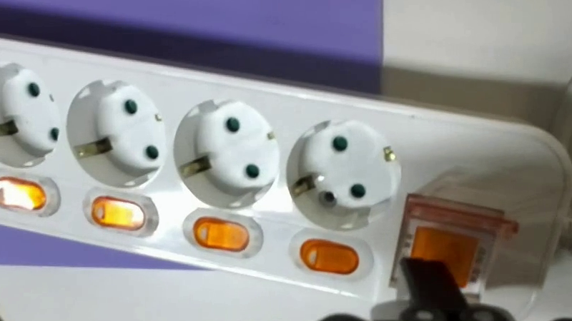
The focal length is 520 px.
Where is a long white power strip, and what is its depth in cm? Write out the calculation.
Pixel: (199, 168)
Opposite edges: (195, 264), (225, 76)
Size in pixels = √((225 − 195)² + (264 − 76)²) = 190 px
Physical size ≈ 7.3 cm
Depth = focal length × physical size / size in pixels = 520 × 7.3 / 190 = 20.0 cm
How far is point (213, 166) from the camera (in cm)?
20.6
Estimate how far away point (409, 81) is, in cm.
20.6
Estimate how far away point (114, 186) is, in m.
0.200
